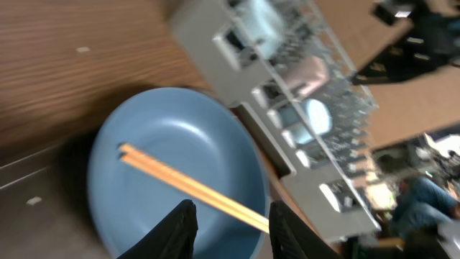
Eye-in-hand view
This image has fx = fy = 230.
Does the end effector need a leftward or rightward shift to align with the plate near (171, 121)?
Left.
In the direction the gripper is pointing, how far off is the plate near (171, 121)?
18.7 cm.
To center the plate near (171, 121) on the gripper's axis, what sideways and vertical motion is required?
Left by 7.2 cm and down by 4.3 cm.
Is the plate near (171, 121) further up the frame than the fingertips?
Yes.
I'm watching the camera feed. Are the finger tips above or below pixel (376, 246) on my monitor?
Above.
